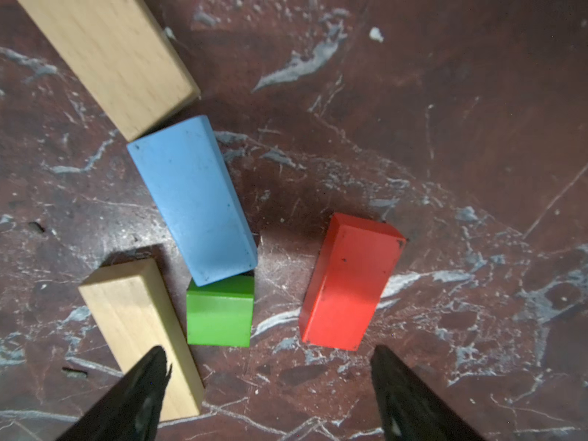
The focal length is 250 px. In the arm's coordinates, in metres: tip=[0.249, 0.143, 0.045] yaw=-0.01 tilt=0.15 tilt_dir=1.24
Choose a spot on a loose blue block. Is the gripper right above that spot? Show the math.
Loose blue block: pixel (192, 202)
Going straight down, the gripper lands at: (266, 295)
Offset right in the image ≈ -0.030 m
Offset up in the image ≈ 0.053 m
Image right, in the arm's axes = (cos(yaw), sin(yaw)) = (cos(-0.01), sin(-0.01)) = (1.000, -0.010)
Image up, in the arm's axes = (-sin(yaw), cos(yaw)) = (0.010, 1.000)
Move = offset right · image right + offset up · image up = -0.030 · (1.000, -0.010) + 0.053 · (0.010, 1.000) = (-0.029, 0.053) m
New position = tip + move = (0.249, 0.143) + (-0.029, 0.053) = (0.220, 0.196) m
Length of the move = √((-0.029)² + 0.053²) = 0.060 m
Lined up (within 0.02 m)? 0.060 ≥ 0.02, so no
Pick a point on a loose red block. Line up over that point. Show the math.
Loose red block: pixel (348, 282)
Going straight down, the gripper lands at: (266, 295)
Offset right in the image ≈ 0.036 m
Offset up in the image ≈ 0.016 m
Image right, in the arm's axes = (cos(yaw), sin(yaw)) = (cos(-0.01), sin(-0.01)) = (1.000, -0.010)
Image up, in the arm's axes = (-sin(yaw), cos(yaw)) = (0.010, 1.000)
Move = offset right · image right + offset up · image up = 0.036 · (1.000, -0.010) + 0.016 · (0.010, 1.000) = (0.036, 0.016) m
New position = tip + move = (0.249, 0.143) + (0.036, 0.016) = (0.285, 0.159) m
Length of the move = √(0.036² + 0.016²) = 0.039 m
Lined up to begin with (within 0.02 m)? 0.039 ≥ 0.02, so no
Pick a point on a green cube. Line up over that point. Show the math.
Green cube: pixel (218, 314)
Going straight down, the gripper lands at: (266, 295)
Offset right in the image ≈ -0.023 m
Offset up in the image ≈ 0.002 m
Image right, in the arm's axes = (cos(yaw), sin(yaw)) = (cos(-0.01), sin(-0.01)) = (1.000, -0.010)
Image up, in the arm's axes = (-sin(yaw), cos(yaw)) = (0.010, 1.000)
Move = offset right · image right + offset up · image up = -0.023 · (1.000, -0.010) + 0.002 · (0.010, 1.000) = (-0.023, 0.002) m
New position = tip + move = (0.249, 0.143) + (-0.023, 0.002) = (0.226, 0.145) m
Length of the move = √((-0.023)² + 0.002²) = 0.023 m
Lined up to begin with (within 0.02 m)? 0.023 ≥ 0.02, so no
